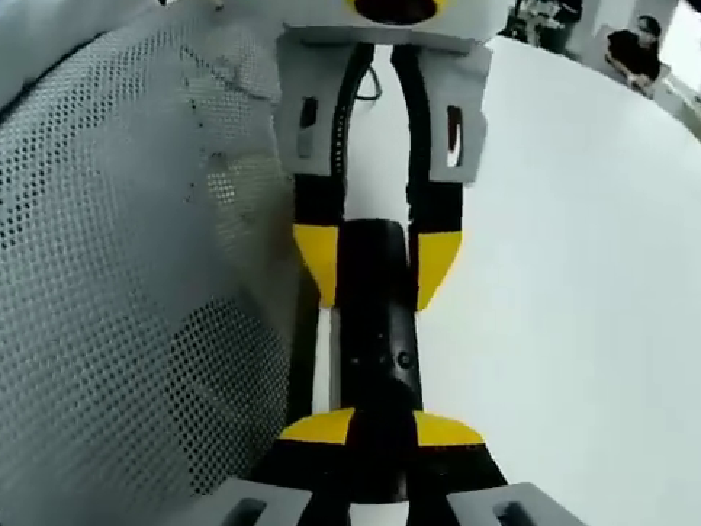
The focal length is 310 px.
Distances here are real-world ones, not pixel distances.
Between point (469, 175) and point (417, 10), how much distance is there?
0.084m

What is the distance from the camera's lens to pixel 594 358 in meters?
0.143

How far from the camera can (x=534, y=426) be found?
0.414 feet

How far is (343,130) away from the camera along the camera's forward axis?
136 millimetres

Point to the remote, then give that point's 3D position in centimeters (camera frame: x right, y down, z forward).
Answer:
(379,327), at (1.5, 3.3, 15.5)

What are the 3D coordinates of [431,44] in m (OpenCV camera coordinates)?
(0.030, -0.087, 0.095)

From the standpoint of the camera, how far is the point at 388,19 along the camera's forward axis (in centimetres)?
6.5

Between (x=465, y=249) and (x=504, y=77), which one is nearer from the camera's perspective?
(x=465, y=249)

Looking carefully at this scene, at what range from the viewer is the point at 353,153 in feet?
0.787

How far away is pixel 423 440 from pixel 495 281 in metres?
0.124

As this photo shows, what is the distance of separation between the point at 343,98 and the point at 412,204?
2.41 inches

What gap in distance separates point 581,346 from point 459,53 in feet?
0.593

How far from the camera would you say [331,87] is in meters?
0.115

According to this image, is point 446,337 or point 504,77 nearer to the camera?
point 446,337

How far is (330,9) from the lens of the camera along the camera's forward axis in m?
0.071

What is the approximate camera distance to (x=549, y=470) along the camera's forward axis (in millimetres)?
111

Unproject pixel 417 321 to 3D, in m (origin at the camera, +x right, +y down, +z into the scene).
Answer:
(0.036, 0.032, 0.162)

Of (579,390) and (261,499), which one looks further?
(579,390)
